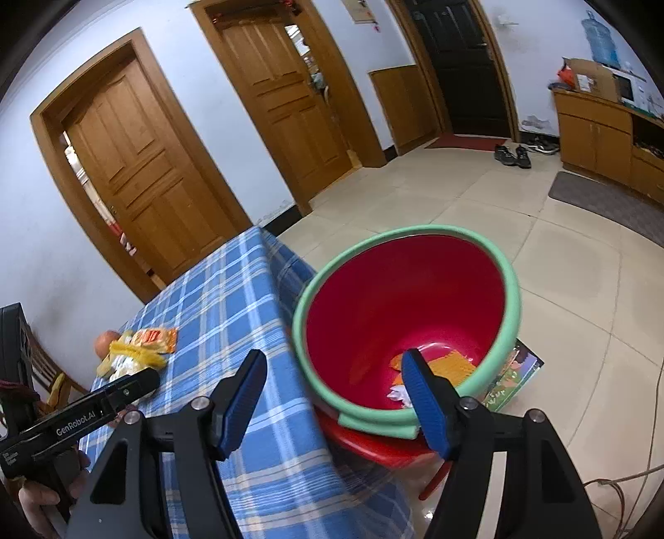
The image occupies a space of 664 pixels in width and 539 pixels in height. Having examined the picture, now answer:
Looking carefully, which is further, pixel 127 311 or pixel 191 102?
pixel 127 311

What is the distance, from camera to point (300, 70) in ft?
5.455

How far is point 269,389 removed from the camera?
0.681ft

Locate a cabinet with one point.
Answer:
[598,137]

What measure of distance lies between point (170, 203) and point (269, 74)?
1.329 m

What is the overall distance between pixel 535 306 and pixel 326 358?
2.572ft

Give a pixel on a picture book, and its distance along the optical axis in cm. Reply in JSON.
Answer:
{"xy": [513, 375], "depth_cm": 34.8}

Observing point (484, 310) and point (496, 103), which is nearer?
point (484, 310)

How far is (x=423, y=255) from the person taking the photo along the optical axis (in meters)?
0.331

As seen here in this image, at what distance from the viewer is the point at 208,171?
4.535ft

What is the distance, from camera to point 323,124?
203.0 cm

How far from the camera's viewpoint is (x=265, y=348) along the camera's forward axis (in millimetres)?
246

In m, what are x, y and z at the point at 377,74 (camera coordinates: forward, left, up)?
(1.662, -0.396, 1.914)

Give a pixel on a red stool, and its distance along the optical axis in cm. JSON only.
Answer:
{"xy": [374, 446], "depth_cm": 20.0}

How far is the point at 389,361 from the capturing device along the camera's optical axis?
45.3 cm

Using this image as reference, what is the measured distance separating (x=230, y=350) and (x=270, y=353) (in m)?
0.060

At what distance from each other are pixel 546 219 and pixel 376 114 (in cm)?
171.3

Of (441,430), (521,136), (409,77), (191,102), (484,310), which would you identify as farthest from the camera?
(409,77)

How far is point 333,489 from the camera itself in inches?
5.08

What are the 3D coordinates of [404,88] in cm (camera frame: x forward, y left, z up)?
(185.2, -70.3, 194.9)
